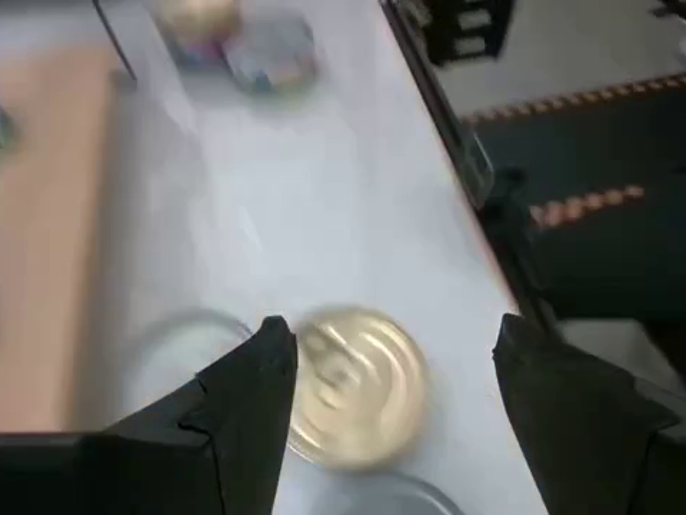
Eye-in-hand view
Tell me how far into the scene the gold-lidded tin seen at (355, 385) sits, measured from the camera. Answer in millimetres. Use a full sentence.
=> The estimated depth of the gold-lidded tin seen at (355, 385) from the camera is 246 millimetres.
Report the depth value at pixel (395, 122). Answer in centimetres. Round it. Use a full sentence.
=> The depth of pixel (395, 122) is 44 centimetres.
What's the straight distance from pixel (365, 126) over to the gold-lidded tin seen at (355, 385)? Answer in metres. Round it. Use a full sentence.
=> A straight line from pixel (365, 126) to the gold-lidded tin seen at (355, 385) would be 0.27 metres long.
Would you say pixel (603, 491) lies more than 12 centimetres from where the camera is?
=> No
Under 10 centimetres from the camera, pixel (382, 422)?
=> No
